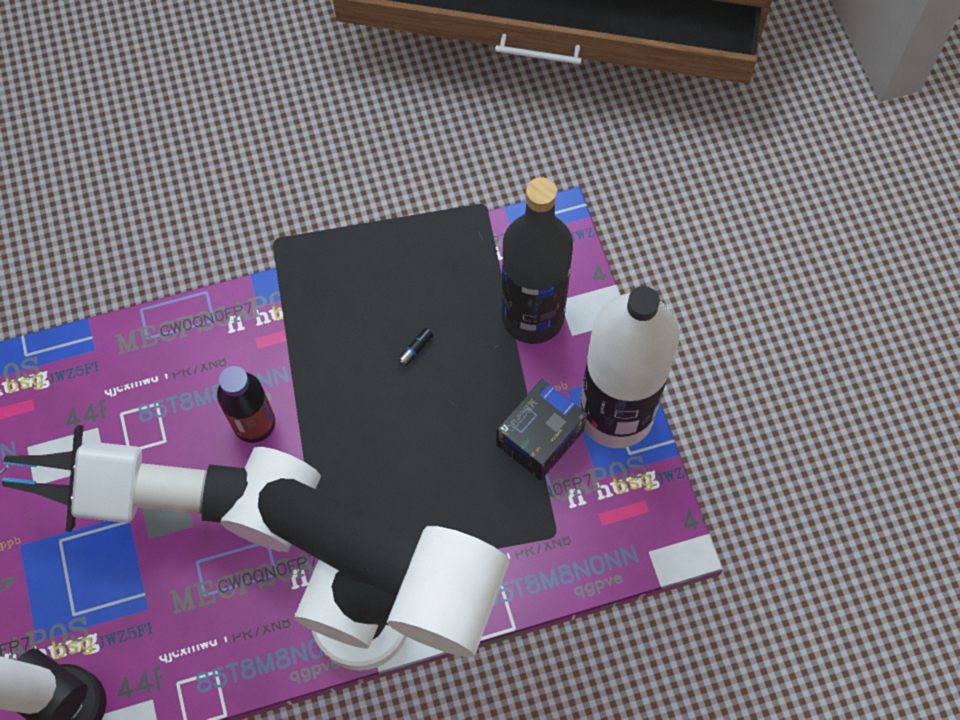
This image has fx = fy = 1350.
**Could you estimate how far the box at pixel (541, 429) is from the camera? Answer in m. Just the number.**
1.51

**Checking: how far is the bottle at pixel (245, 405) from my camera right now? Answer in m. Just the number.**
1.47

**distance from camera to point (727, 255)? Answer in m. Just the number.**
2.48

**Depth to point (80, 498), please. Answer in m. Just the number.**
1.43

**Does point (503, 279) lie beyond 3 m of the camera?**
no

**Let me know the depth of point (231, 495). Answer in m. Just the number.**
1.43

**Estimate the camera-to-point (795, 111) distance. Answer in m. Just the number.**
2.59

